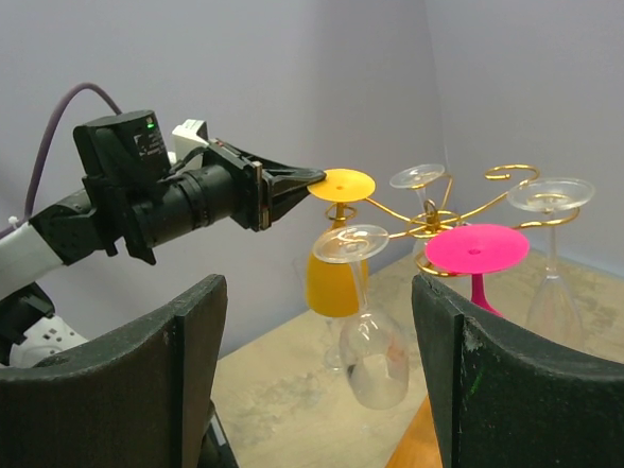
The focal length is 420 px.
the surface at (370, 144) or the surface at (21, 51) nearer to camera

surface at (21, 51)

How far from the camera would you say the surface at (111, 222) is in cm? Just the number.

38.7

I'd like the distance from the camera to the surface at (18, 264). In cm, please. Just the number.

42.6

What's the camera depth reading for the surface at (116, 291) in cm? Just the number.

78.4

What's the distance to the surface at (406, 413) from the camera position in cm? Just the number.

60.5

